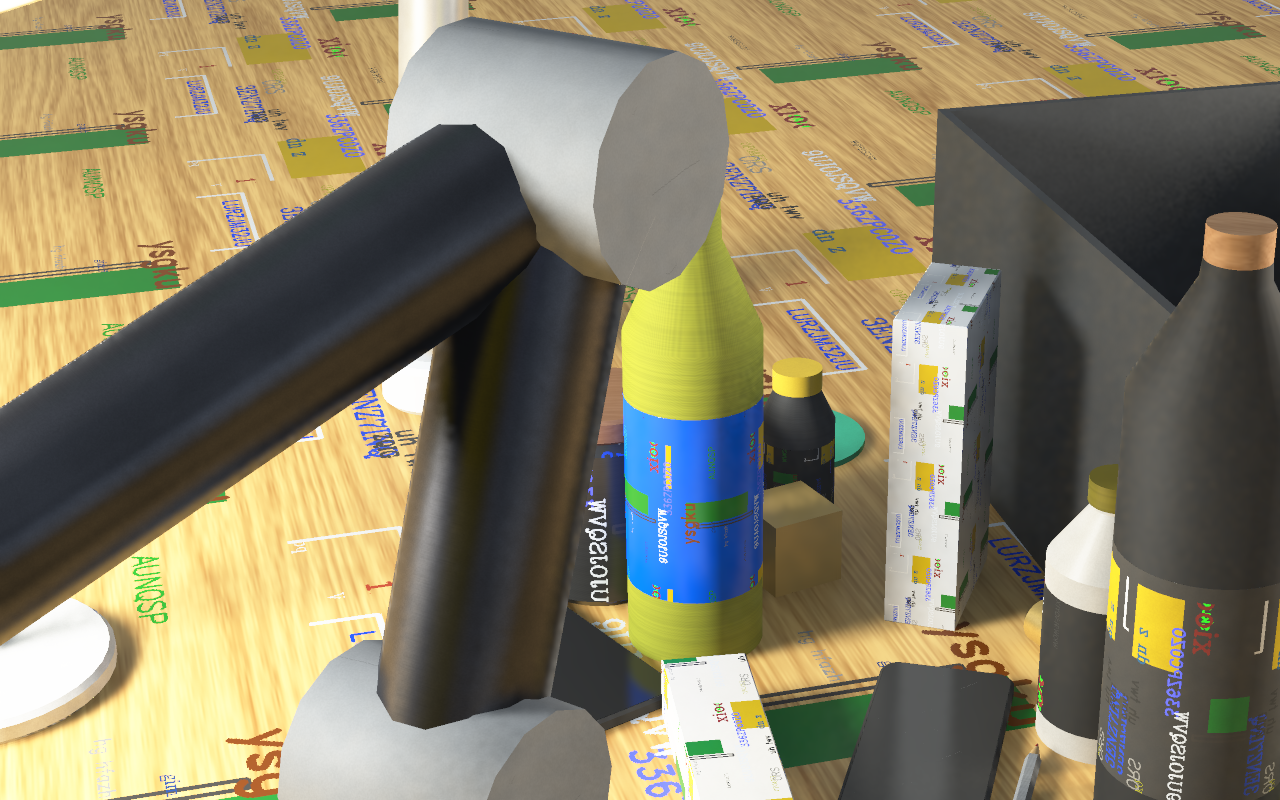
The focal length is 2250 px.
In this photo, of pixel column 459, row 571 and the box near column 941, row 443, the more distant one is the box near column 941, row 443.
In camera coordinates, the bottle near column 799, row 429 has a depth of 1.34 m.
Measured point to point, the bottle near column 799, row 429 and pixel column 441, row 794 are 0.55 m apart.
